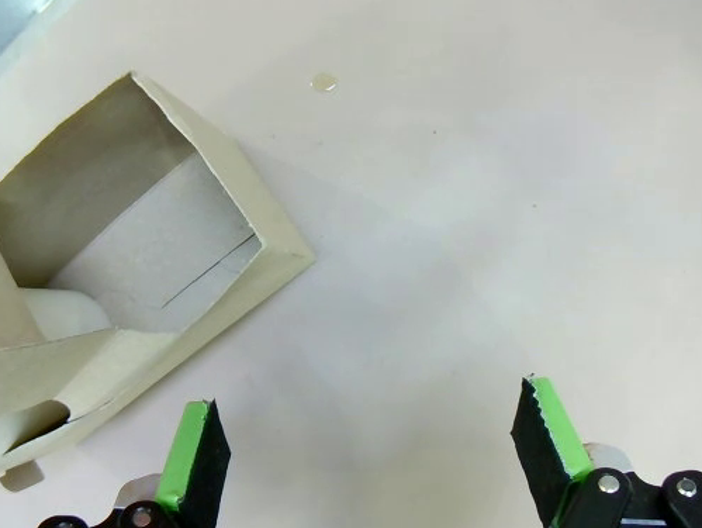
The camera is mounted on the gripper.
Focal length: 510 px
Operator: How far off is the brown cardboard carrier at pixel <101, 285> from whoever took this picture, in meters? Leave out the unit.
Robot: 0.260
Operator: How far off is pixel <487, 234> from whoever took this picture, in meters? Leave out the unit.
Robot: 0.238
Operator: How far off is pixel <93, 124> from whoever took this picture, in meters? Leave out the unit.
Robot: 0.178
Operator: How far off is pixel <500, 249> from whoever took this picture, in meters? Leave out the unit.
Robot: 0.237
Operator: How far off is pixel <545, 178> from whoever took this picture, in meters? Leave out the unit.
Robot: 0.236
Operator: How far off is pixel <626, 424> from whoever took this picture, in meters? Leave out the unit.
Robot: 0.222
